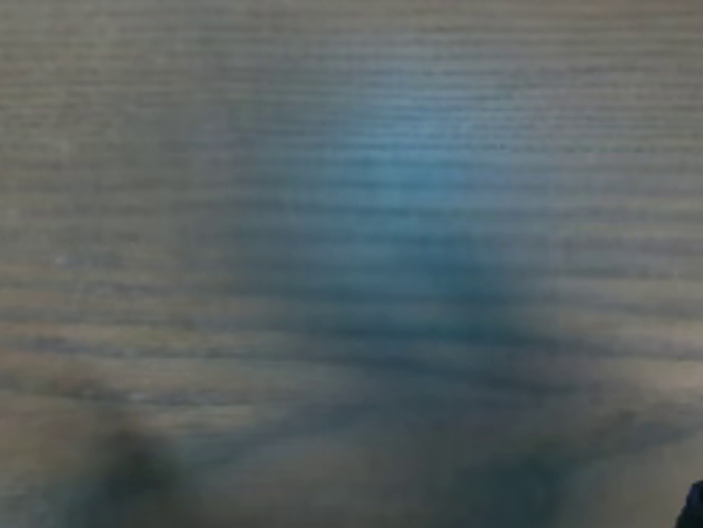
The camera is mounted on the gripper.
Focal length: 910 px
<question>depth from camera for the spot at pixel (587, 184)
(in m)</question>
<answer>0.219 m</answer>
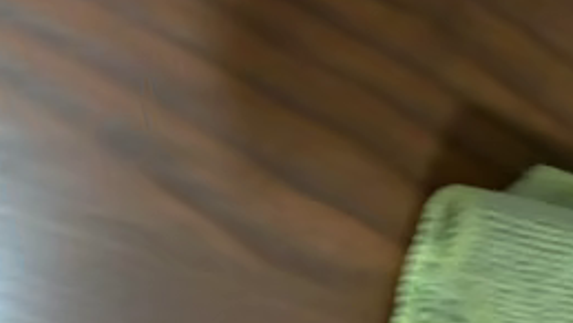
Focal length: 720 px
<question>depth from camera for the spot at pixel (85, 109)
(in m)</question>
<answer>0.164 m</answer>
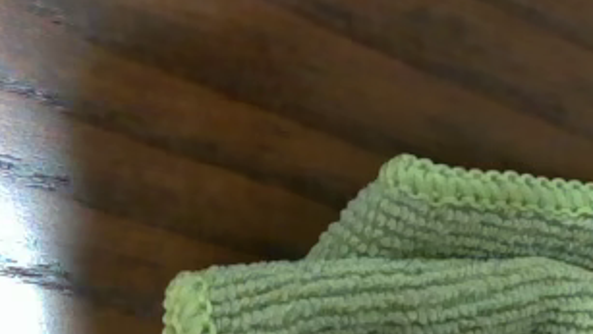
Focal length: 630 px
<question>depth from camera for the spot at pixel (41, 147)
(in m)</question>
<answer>0.080 m</answer>
